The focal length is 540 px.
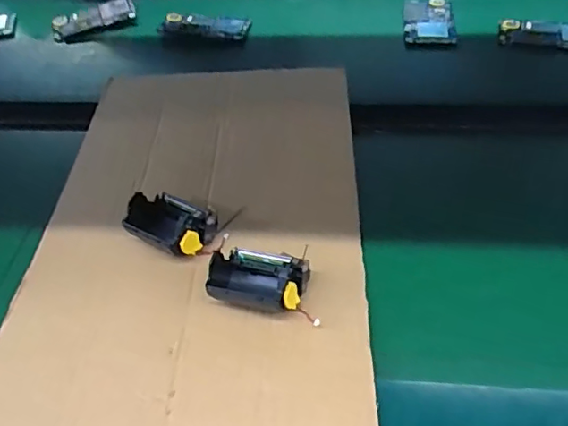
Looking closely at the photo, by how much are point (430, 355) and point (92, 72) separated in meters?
0.533

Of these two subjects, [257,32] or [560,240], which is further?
[257,32]

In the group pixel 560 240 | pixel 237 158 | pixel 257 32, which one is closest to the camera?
pixel 560 240

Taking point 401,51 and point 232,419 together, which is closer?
point 232,419

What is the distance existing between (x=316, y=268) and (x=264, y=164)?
5.57 inches

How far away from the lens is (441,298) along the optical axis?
0.438 m

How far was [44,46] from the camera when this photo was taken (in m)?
0.745

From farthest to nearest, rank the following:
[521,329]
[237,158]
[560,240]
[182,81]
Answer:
[182,81] → [237,158] → [560,240] → [521,329]

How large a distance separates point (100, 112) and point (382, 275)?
0.384m

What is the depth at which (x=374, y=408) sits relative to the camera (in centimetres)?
37.3

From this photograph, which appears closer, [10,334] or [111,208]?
[10,334]

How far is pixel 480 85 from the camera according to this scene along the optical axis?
0.662 metres

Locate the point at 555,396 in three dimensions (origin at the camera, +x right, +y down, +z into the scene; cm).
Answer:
(18.5, 12.5, 37.1)

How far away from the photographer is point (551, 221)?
49.2cm

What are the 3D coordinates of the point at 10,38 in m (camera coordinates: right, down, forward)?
(-0.398, -0.254, 0.784)

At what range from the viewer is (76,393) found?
1.271 feet

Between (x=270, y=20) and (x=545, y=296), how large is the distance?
533mm

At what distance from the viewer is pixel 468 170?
0.515 m

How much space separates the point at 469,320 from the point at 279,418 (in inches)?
6.60

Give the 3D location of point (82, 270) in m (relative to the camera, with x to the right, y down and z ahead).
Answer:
(-0.177, 0.050, 0.472)

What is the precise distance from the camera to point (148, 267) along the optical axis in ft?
1.555

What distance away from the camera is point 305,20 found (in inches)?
30.35

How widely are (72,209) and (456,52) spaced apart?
503 millimetres
